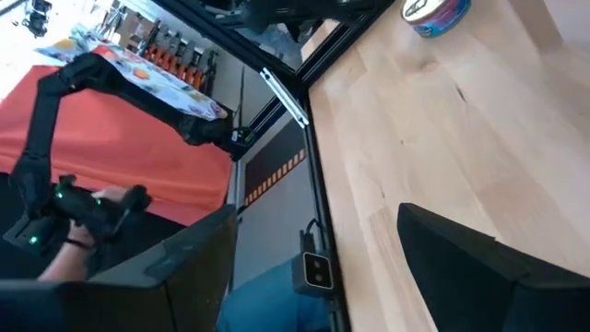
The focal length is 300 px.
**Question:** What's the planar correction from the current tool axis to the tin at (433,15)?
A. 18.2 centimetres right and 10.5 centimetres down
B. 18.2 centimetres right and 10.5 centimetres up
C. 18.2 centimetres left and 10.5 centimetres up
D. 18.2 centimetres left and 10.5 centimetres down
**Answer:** B. 18.2 centimetres right and 10.5 centimetres up

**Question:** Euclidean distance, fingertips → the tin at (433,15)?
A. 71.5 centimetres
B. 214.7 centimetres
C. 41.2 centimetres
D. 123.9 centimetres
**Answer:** C. 41.2 centimetres

